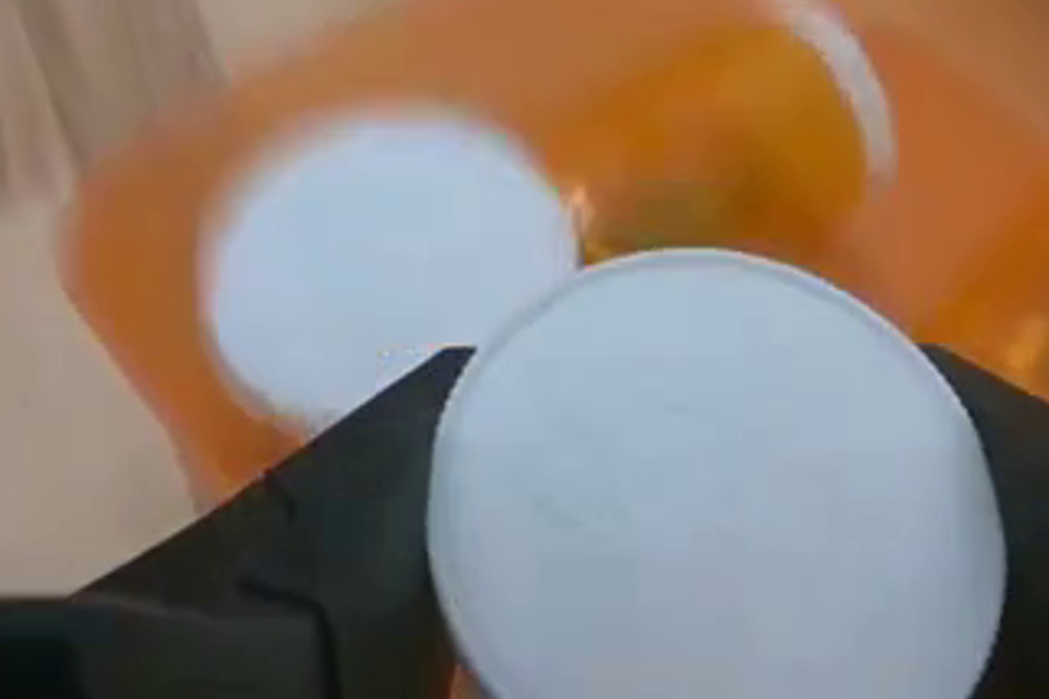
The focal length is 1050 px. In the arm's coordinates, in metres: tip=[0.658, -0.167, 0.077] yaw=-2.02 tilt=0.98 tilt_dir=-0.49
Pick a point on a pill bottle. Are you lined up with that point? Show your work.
Pill bottle: pixel (720, 511)
Where the gripper would land, going straight down: (691, 382)
Error right in the picture ≈ -0.002 m
Error up in the picture ≈ -0.022 m
Picture right, in the arm's axes = (cos(yaw), sin(yaw)) = (cos(-2.02), sin(-2.02)) = (-0.434, -0.901)
Picture up, in the arm's axes = (-sin(yaw), cos(yaw)) = (0.901, -0.434)
Move = error right × picture right + error up × picture up = -0.002 × (-0.434, -0.901) + (-0.022) × (0.901, -0.434) = (-0.019, 0.011) m
Target = tip + move = (0.658, -0.167) + (-0.019, 0.011) = (0.639, -0.156) m
Distance to move = √((-0.019)² + 0.011²) = 0.022 m
Lined up (within 0.02 m)? 0.022 ≥ 0.02, so no
